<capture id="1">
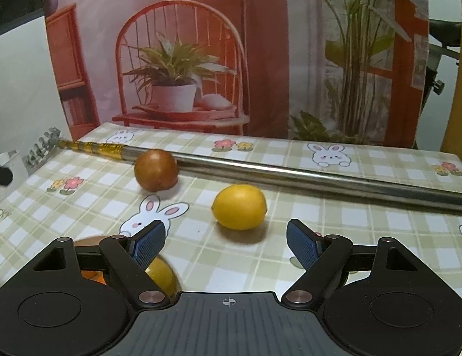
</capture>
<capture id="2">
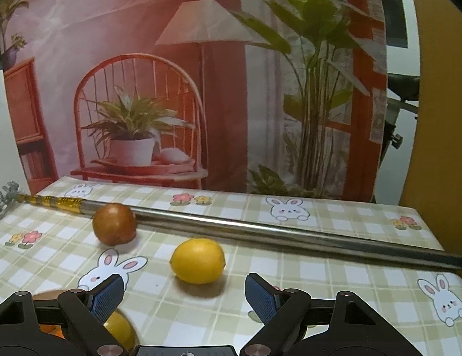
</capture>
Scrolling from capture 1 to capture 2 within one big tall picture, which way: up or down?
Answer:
up
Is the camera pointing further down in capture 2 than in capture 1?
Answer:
no
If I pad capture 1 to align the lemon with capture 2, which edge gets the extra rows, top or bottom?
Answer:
top
